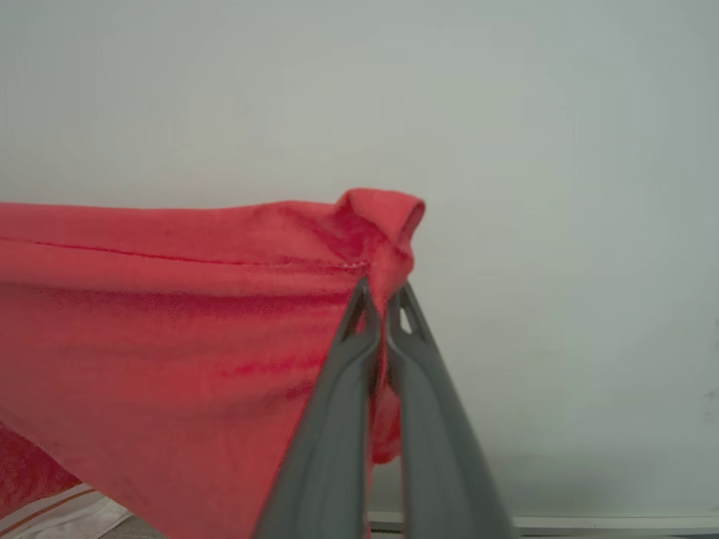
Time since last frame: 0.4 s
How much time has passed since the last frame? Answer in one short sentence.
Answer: It has been 0.4 s since the last frame.
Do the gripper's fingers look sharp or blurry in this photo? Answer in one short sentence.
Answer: The gripper's fingers look blurry.
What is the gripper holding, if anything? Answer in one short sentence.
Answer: The gripper is holding a piece of red cloth.
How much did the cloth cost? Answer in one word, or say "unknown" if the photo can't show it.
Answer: Unknown
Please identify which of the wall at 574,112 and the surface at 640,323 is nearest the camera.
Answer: the wall at 574,112
